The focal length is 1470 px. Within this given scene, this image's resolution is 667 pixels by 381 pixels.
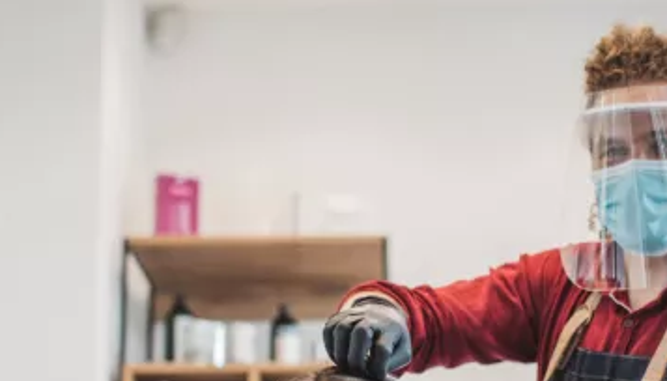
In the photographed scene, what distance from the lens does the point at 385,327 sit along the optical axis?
212 cm

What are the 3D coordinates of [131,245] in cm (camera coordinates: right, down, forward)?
(-55, 15, 399)

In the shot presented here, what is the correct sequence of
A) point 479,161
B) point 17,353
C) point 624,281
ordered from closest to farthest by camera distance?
point 624,281
point 17,353
point 479,161

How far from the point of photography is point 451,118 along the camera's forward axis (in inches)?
184

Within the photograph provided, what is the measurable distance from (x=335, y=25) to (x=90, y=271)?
147 cm

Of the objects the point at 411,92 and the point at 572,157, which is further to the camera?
the point at 411,92

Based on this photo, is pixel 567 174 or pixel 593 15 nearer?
pixel 567 174

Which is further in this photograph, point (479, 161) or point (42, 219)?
point (479, 161)

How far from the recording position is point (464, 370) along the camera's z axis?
4.40 metres

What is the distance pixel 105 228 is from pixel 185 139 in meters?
0.91

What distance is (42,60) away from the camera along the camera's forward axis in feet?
12.5

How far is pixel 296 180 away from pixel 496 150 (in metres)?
0.64

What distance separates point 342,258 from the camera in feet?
13.3

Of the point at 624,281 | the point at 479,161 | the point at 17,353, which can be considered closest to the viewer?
the point at 624,281

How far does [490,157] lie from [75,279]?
154cm

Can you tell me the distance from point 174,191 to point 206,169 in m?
0.46

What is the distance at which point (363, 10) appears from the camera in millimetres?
4779

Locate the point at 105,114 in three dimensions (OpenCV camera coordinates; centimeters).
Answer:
(-60, -20, 385)

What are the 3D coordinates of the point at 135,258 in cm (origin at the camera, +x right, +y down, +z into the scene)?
(-56, 19, 416)

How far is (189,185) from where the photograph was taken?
4.20 meters

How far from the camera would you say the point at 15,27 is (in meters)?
3.84

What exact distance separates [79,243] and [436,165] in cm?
137

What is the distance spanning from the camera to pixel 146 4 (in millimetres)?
4732
